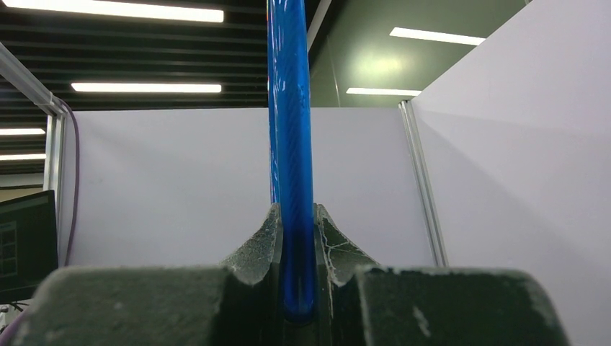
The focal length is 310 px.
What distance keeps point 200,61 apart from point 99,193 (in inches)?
77.51

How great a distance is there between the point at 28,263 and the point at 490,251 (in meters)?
1.034

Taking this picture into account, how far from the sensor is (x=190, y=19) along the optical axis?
1.923 metres

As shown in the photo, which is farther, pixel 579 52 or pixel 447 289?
pixel 579 52

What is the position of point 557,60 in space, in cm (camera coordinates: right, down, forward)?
(49.9, -22.3, 60.9)

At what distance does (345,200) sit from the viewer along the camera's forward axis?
93.0cm

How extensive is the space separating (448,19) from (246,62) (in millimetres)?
1763

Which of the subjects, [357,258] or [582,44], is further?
[582,44]

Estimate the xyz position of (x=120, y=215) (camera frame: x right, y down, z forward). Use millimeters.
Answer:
(-456, 104, 771)

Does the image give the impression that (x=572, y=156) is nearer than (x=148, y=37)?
Yes

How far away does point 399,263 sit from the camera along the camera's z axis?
922mm

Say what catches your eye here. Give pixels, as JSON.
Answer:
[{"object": "blue cable", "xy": [290, 108]}]

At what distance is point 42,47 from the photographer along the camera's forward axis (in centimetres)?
204.0

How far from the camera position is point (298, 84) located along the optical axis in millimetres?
104

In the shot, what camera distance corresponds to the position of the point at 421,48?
4.523 ft

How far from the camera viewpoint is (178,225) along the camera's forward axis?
2.616 feet

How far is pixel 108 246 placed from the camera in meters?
0.748

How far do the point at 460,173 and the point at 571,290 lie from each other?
1.178ft
